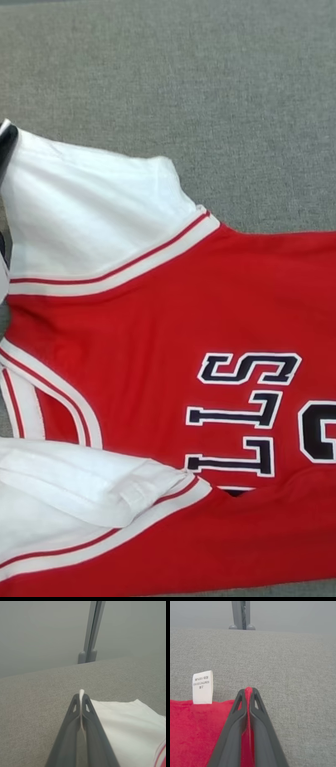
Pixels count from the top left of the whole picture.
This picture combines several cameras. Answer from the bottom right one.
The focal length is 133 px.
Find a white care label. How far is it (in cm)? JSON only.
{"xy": [203, 687], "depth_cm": 12.8}
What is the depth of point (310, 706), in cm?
14.7
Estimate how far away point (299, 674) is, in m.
0.181
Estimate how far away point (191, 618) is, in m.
0.563
